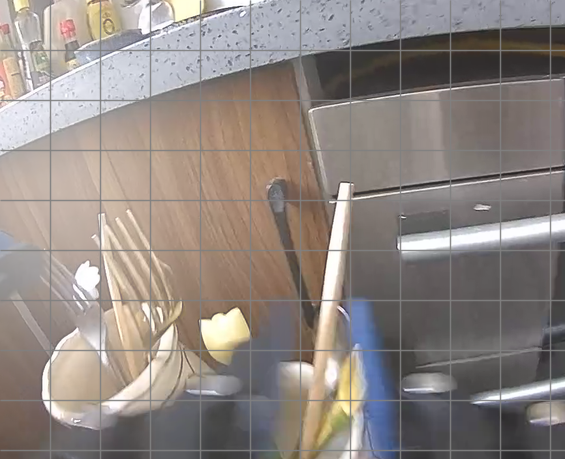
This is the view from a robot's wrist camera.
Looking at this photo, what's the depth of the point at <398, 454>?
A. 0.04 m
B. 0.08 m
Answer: B
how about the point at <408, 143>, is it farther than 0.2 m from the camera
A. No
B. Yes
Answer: B
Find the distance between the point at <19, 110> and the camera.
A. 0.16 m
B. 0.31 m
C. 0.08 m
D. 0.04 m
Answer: B
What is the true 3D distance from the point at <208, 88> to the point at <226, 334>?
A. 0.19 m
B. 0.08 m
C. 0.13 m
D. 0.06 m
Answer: A
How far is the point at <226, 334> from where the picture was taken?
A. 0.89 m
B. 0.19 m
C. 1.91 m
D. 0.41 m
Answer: B
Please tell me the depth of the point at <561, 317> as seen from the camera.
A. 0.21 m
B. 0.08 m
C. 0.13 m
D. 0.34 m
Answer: D
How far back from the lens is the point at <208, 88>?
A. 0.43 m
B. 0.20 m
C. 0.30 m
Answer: C
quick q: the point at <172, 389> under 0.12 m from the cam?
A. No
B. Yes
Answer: A
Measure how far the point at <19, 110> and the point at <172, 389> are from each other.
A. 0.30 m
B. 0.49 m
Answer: A
